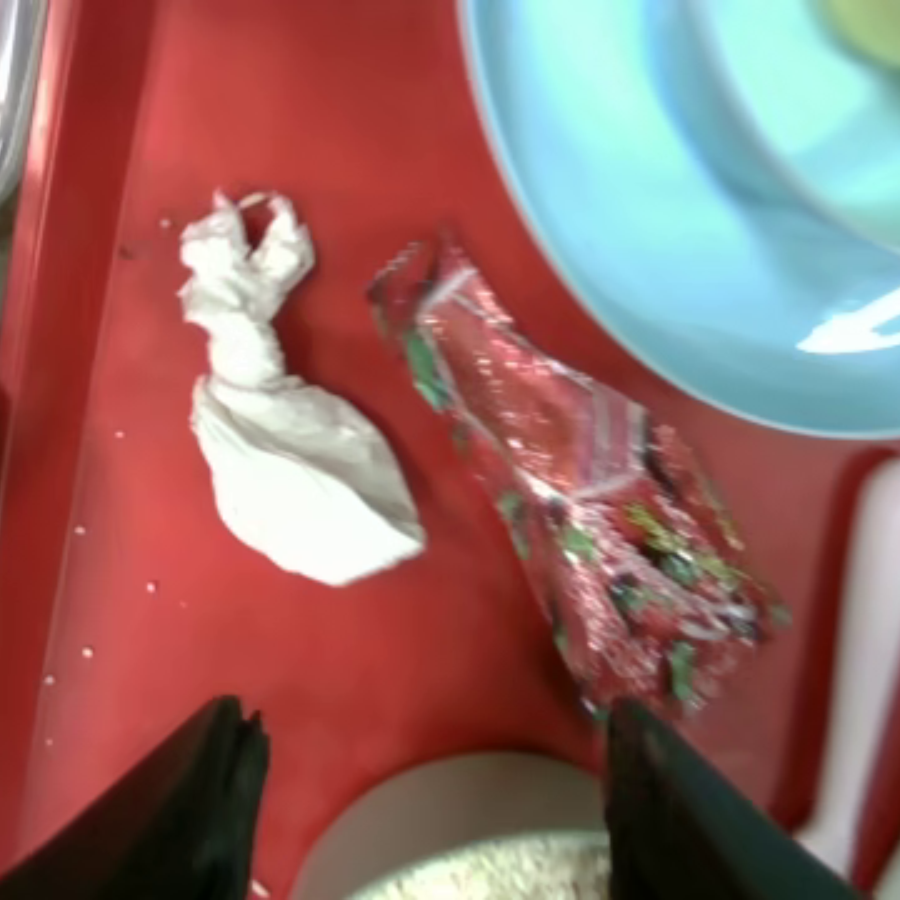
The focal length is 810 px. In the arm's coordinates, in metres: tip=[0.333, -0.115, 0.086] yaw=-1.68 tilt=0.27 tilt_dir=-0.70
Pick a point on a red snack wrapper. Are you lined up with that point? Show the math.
Red snack wrapper: at (663, 611)
Spot straight below the gripper: (378, 550)
Gap right in the image ~ 0.073 m
Gap up in the image ~ -0.029 m
Image right, in the arm's axes = (cos(yaw), sin(yaw)) = (cos(-1.68), sin(-1.68)) = (-0.109, -0.994)
Image up, in the arm's axes = (-sin(yaw), cos(yaw)) = (0.994, -0.109)
Move = gap right * image right + gap up * image up = 0.073 * (-0.109, -0.994) + (-0.029) * (0.994, -0.109) = (-0.037, -0.069) m
New position = tip + move = (0.333, -0.115) + (-0.037, -0.069) = (0.296, -0.184) m
Distance to move = sqrt((-0.037)**2 + (-0.069)**2) = 0.078 m
Lined up (within 0.02 m)? 0.078 >= 0.02, so no
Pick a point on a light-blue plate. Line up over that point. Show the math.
Light-blue plate: at (836, 338)
Spot straight below the gripper: (378, 550)
Gap right in the image ~ 0.109 m
Gap up in the image ~ 0.037 m
Image right, in the arm's axes = (cos(yaw), sin(yaw)) = (cos(-1.68), sin(-1.68)) = (-0.109, -0.994)
Image up, in the arm's axes = (-sin(yaw), cos(yaw)) = (0.994, -0.109)
Move = gap right * image right + gap up * image up = 0.109 * (-0.109, -0.994) + 0.037 * (0.994, -0.109) = (0.025, -0.112) m
New position = tip + move = (0.333, -0.115) + (0.025, -0.112) = (0.358, -0.227) m
Distance to move = sqrt(0.025**2 + (-0.112)**2) = 0.115 m
Already lined up (within 0.02 m)? 0.115 >= 0.02, so no
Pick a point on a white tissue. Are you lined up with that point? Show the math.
White tissue: at (313, 496)
Spot straight below the gripper: (378, 550)
Gap right in the image ~ -0.011 m
Gap up in the image ~ 0.011 m
Image right, in the arm's axes = (cos(yaw), sin(yaw)) = (cos(-1.68), sin(-1.68)) = (-0.109, -0.994)
Image up, in the arm's axes = (-sin(yaw), cos(yaw)) = (0.994, -0.109)
Move = gap right * image right + gap up * image up = -0.011 * (-0.109, -0.994) + 0.011 * (0.994, -0.109) = (0.012, 0.010) m
New position = tip + move = (0.333, -0.115) + (0.012, 0.010) = (0.345, -0.105) m
Distance to move = sqrt(0.012**2 + 0.010**2) = 0.016 m
Lined up (within 0.02 m)? 0.016 < 0.02, so yes
